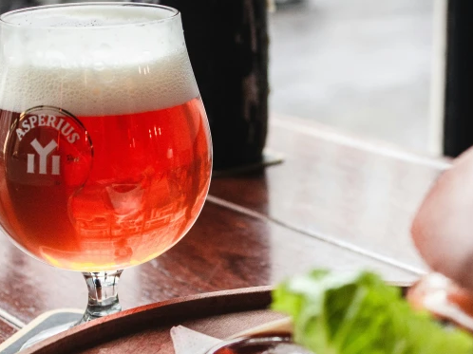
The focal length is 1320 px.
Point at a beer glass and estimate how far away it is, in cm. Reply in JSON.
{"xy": [93, 139], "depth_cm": 52.8}
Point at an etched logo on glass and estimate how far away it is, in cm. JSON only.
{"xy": [48, 149], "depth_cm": 52.9}
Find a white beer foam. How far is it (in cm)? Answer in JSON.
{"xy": [91, 64], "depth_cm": 53.0}
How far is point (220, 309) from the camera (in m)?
0.55
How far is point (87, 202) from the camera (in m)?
0.53
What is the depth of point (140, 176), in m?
0.53
